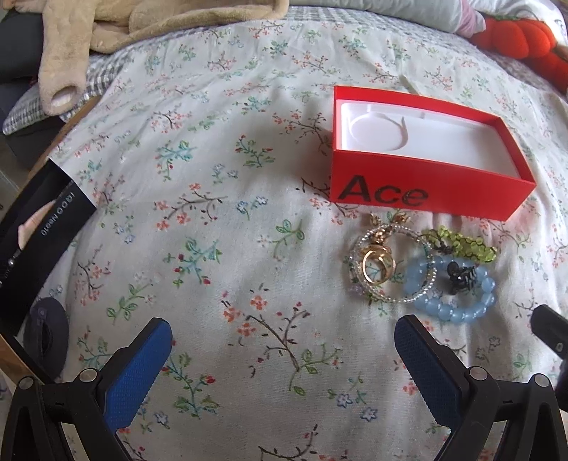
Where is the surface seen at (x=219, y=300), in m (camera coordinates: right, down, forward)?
(-0.043, 0.040, 0.167)

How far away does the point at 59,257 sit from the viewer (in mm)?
201

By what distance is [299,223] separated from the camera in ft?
0.64

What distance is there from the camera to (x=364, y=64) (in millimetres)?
343

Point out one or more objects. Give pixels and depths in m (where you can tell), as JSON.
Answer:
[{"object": "black box", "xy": [39, 231]}, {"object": "red box", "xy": [422, 184], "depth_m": 0.172}, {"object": "clear beaded bracelet", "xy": [394, 298]}, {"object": "floral bedsheet", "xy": [213, 220], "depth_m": 0.197}, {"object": "green bead bracelet", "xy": [465, 245]}, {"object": "blue bead bracelet", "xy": [458, 305]}]

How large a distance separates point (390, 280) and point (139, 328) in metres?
0.18

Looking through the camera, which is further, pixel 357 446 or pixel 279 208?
pixel 279 208

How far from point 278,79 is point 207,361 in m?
0.35

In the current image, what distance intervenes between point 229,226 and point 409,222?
0.469 feet

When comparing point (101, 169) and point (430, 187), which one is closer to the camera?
point (430, 187)

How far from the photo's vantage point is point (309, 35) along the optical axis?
35.3 cm

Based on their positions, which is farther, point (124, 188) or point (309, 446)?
point (124, 188)

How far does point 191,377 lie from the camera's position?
0.14 metres

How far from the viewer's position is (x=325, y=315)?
0.531 feet

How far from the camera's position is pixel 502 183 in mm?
147

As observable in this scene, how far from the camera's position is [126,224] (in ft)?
0.66

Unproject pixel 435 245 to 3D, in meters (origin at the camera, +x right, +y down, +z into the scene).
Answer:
(0.118, 0.005, 0.181)

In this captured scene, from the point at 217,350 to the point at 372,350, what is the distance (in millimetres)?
96
